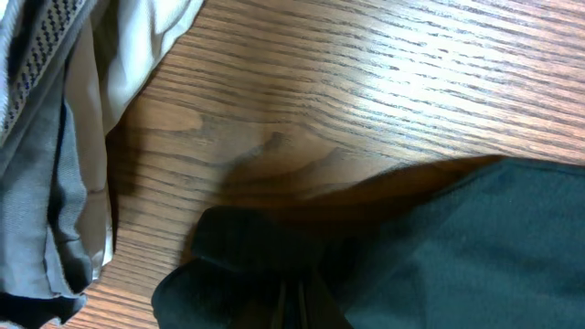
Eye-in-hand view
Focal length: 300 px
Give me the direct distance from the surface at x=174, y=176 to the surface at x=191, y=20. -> 7.6 centimeters
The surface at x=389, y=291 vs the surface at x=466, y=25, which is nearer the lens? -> The surface at x=466, y=25
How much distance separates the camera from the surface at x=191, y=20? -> 12.6 centimeters
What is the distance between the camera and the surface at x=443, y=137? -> 13.6 centimeters
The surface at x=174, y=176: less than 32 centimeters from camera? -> Yes
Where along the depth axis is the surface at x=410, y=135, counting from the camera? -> 13.7 centimeters
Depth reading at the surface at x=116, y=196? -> 16.2 centimeters
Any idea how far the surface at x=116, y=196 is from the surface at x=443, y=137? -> 17.1 centimeters
